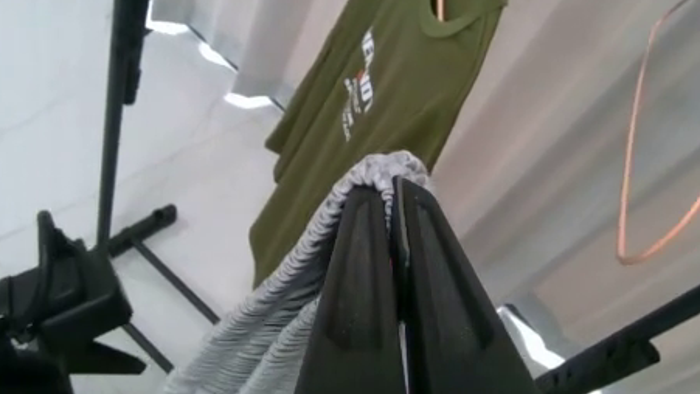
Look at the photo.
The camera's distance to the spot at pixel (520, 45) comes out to 1.114 m.
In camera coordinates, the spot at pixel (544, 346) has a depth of 1.420 m.
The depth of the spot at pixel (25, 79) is 1.285 m.
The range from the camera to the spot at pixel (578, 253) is 1.222 m.
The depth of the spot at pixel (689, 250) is 1.091 m.
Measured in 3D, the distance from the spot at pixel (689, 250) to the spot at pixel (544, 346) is 0.491 m.
